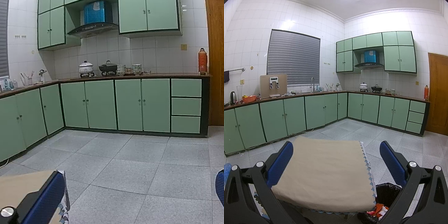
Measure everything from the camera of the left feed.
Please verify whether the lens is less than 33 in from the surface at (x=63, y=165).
No.
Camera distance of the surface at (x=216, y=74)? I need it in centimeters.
Around 239.3 cm.
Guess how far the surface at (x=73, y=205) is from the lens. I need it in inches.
Its depth is about 49.6 in.
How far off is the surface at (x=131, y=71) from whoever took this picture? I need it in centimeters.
254.3 cm, roughly.
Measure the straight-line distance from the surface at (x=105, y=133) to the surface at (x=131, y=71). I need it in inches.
I'd say 37.9 in.
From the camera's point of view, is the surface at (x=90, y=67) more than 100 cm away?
Yes.
